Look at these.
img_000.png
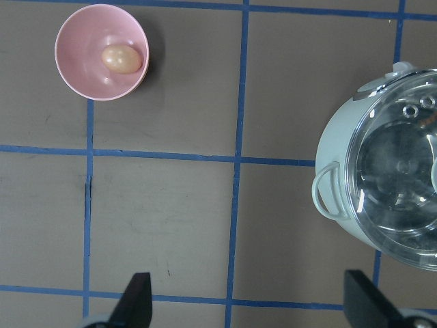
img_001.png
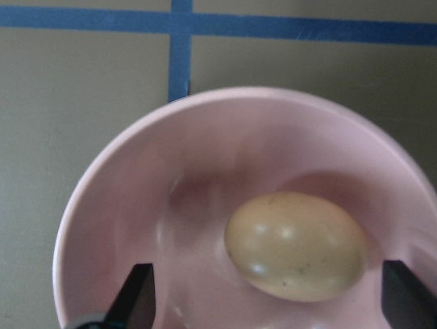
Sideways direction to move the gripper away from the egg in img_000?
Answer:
right
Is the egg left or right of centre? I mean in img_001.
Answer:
right
